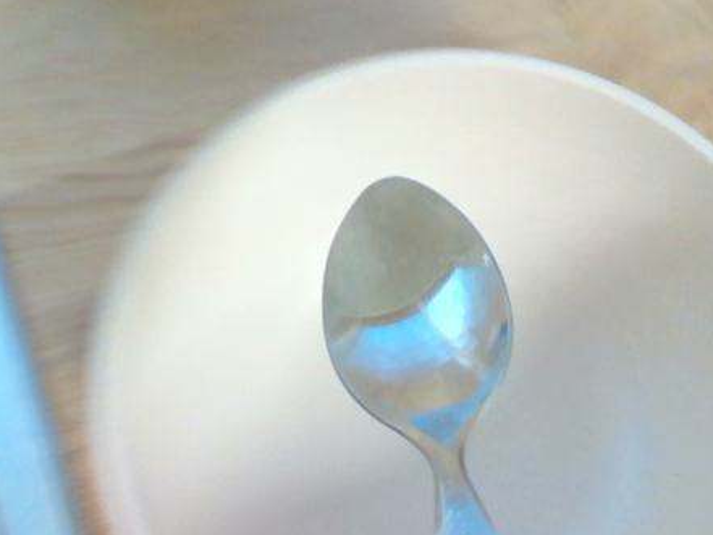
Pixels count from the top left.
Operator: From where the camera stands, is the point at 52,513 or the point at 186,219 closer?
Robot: the point at 186,219
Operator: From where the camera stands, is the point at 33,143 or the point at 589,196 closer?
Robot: the point at 589,196
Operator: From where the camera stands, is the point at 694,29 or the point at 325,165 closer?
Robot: the point at 325,165
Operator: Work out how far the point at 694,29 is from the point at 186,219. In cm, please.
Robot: about 21.9 centimetres
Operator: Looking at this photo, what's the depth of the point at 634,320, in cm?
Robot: about 31.7 centimetres
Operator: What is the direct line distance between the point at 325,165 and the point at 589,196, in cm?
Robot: about 8.3 centimetres
